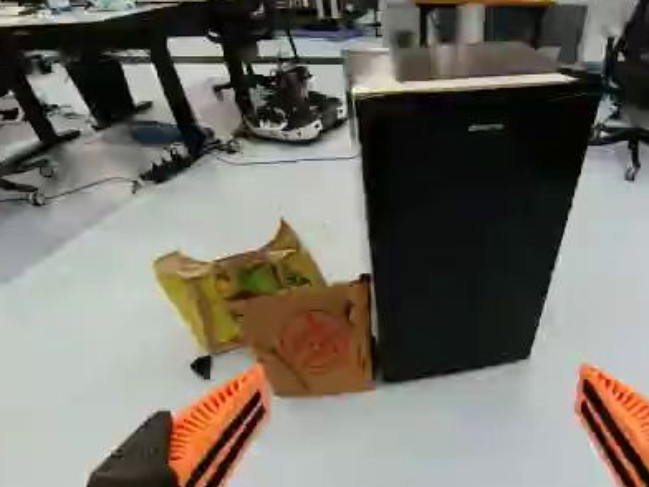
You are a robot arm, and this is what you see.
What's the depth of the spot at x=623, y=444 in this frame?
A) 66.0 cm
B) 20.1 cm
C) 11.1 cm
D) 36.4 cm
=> C)
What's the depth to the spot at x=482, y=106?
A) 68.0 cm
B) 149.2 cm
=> A)
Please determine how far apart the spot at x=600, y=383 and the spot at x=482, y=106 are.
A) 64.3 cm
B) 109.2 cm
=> A)
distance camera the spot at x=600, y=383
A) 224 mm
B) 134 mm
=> B)
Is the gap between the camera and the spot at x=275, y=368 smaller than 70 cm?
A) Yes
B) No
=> B)
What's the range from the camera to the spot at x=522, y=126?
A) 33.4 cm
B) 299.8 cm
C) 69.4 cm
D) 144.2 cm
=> C)
